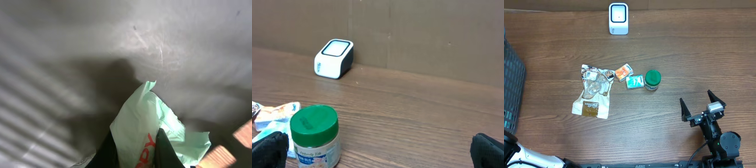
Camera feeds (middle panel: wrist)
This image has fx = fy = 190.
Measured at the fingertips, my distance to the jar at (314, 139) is 177 mm.
